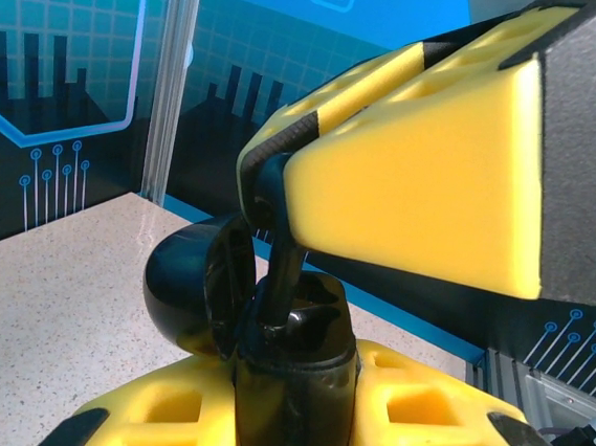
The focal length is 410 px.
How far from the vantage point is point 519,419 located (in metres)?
0.061

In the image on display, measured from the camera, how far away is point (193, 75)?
771 millimetres

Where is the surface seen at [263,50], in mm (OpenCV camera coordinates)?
(-61, -301, 706)

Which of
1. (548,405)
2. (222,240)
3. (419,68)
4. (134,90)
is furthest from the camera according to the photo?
(134,90)

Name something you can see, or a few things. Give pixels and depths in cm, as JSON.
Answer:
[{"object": "black earbud", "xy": [285, 270], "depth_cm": 7.1}, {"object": "black charging case", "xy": [306, 417], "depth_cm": 6.1}]

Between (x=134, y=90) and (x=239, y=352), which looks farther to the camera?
(x=134, y=90)

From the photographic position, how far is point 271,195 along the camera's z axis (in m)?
0.074

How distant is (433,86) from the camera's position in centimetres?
7.0

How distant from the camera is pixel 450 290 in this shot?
72.0cm

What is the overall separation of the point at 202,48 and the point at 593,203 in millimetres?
786

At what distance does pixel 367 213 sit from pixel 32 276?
623 mm

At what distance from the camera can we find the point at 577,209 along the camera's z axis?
2.43 inches

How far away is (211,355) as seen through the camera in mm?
71

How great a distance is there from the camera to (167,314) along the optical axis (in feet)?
0.226

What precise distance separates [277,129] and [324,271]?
2.385 feet

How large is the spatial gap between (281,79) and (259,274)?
13.60 inches

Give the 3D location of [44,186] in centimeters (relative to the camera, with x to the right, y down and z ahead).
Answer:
(-40.3, -5.7, 63.5)

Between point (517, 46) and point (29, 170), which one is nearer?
point (517, 46)
